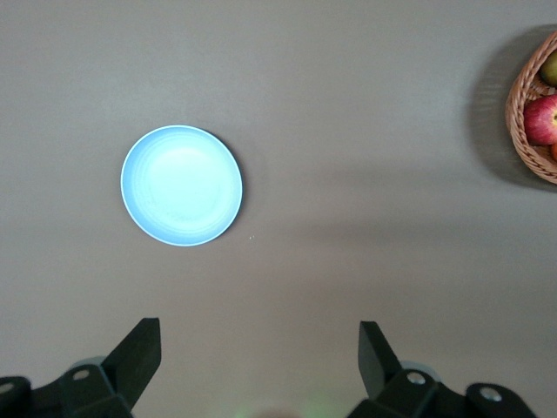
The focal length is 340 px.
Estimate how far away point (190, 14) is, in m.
0.515
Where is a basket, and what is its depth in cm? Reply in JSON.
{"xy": [528, 87], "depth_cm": 47.2}
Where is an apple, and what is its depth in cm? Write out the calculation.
Position in the image: (540, 112)
Edges: (540, 97), (540, 144)
Span in the image = 144 - 97 = 47 px
True span ~ 6.8 cm
Distance from the camera = focal length * true span / span in the image = 340 * 6.8 / 47 = 49.2 cm
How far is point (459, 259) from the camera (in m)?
0.602
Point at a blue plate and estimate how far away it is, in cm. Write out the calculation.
Position in the image: (180, 182)
Edges: (181, 125), (181, 246)
Span in the image = 246 - 125 = 121 px
True span ~ 19.9 cm
Distance from the camera = focal length * true span / span in the image = 340 * 19.9 / 121 = 55.9 cm
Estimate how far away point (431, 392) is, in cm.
9.9
